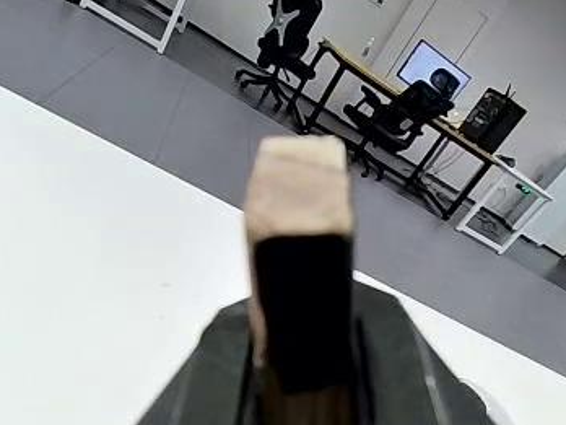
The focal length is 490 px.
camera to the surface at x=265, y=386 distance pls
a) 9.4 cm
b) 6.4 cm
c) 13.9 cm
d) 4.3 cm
b

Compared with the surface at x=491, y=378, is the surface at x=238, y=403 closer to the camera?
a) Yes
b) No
a

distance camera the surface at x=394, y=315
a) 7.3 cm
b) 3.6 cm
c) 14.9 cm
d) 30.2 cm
a

